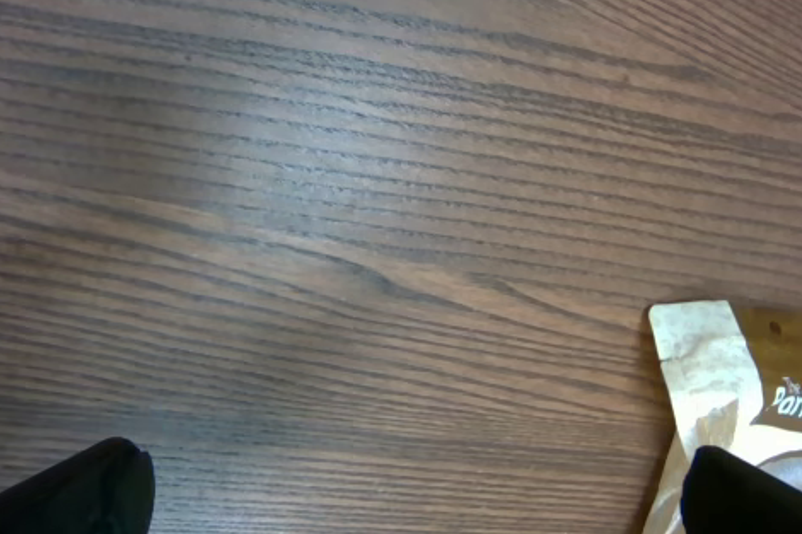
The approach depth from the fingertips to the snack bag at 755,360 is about 0.144 metres.
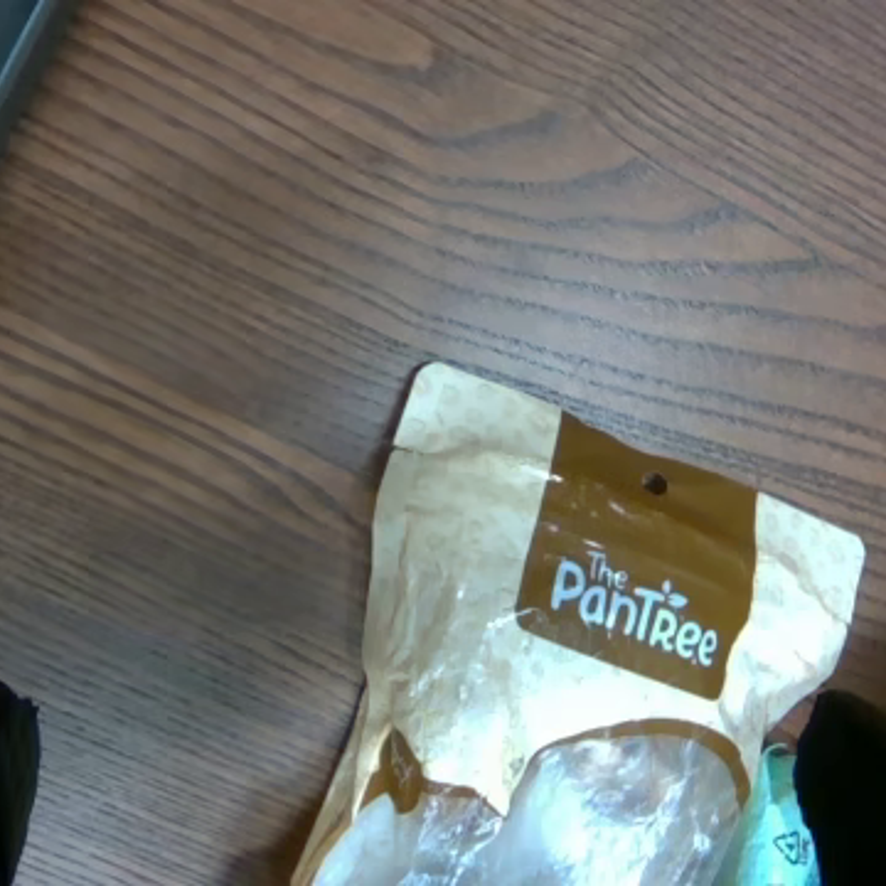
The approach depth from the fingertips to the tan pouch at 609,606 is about 0.103 metres.
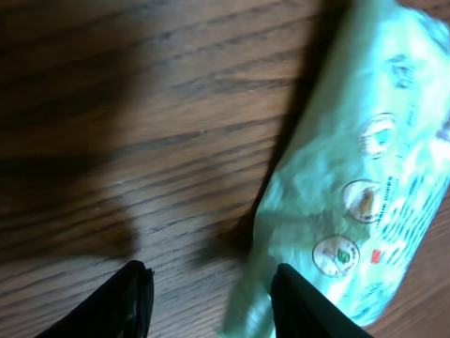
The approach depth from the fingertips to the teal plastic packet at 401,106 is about 0.022 metres.
